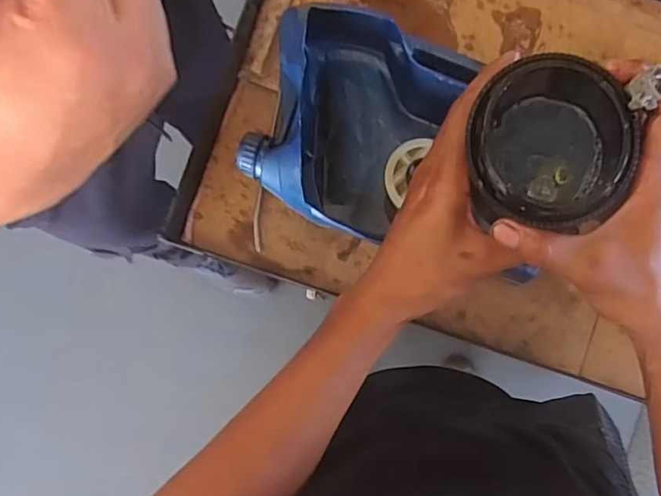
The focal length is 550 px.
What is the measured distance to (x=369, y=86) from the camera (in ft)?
2.376

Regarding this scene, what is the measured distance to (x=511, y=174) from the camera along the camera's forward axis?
354mm

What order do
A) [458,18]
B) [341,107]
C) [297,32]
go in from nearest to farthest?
[297,32] → [458,18] → [341,107]

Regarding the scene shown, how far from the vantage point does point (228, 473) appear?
345 millimetres

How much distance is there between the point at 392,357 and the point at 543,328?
84.2 cm

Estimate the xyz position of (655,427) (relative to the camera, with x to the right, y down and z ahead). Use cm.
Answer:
(22.5, 12.3, 33.3)

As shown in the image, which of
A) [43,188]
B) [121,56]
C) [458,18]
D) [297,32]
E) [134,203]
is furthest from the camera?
[134,203]

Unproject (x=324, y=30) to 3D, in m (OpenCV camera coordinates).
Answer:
(0.003, -0.230, 0.656)

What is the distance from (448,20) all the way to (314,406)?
1.622ft

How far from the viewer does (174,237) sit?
647 millimetres

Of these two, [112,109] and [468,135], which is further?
[468,135]

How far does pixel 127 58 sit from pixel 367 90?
488 mm

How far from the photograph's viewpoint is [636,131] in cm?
30.7

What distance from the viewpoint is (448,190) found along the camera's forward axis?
35.1 cm

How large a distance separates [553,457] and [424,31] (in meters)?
0.505

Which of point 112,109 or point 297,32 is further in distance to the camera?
point 297,32

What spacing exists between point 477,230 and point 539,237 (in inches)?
1.85

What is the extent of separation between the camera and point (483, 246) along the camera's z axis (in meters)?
0.353

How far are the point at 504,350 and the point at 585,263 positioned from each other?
322mm

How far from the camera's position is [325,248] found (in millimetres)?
655

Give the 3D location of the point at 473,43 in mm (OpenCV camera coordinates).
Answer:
(172, -234, 664)

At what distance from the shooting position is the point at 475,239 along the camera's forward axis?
355 millimetres

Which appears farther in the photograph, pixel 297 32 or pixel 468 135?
pixel 297 32
